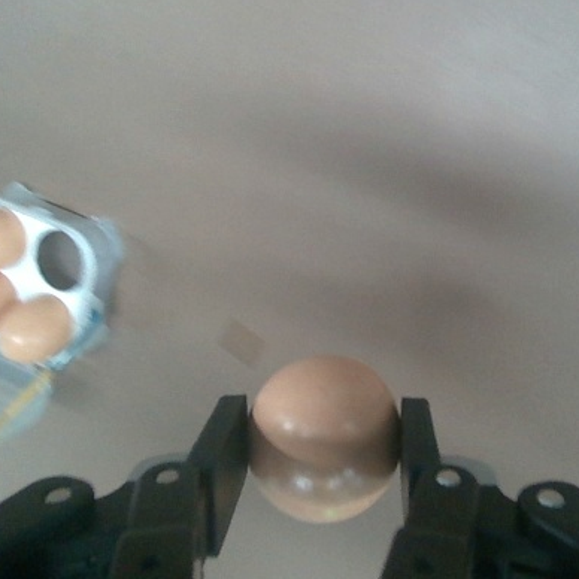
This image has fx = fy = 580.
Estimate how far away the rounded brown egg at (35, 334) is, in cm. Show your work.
Actual size ≈ 3.9 cm
Endpoints: (25, 302), (44, 360)
Size in pixels = sqrt((44 - 25)^2 + (360 - 302)^2) = 61 px
Distance from the camera = focal length * actual size / size in pixels = 580 * 3.9 / 61 = 37.1 cm
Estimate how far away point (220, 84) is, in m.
0.35
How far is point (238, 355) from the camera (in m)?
0.39
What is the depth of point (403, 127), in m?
0.34
